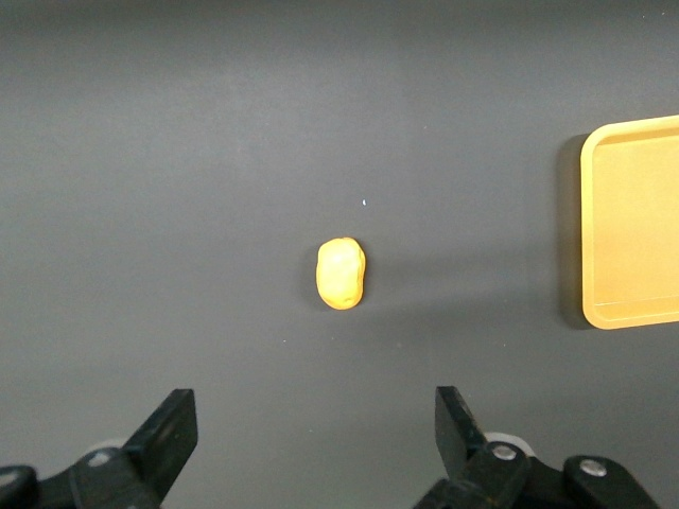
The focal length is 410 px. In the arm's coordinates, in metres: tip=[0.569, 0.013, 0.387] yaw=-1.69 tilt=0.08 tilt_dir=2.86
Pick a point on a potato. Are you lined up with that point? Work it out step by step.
Potato: at (340, 274)
Going straight down, the gripper lands at: (338, 263)
Gap right in the image ≈ 0.002 m
Gap up in the image ≈ -0.013 m
Image right, in the arm's axes = (cos(yaw), sin(yaw)) = (cos(-1.69), sin(-1.69)) = (-0.119, -0.993)
Image up, in the arm's axes = (-sin(yaw), cos(yaw)) = (0.993, -0.119)
Move = gap right × image right + gap up × image up = 0.002 × (-0.119, -0.993) + (-0.013) × (0.993, -0.119) = (-0.013, 0.000) m
Goal = tip + move = (0.569, 0.013) + (-0.013, 0.000) = (0.556, 0.013) m
Distance to move = √((-0.013)² + 0.000²) = 0.013 m
Lined up (within 0.02 m)? 0.013 < 0.02, so yes
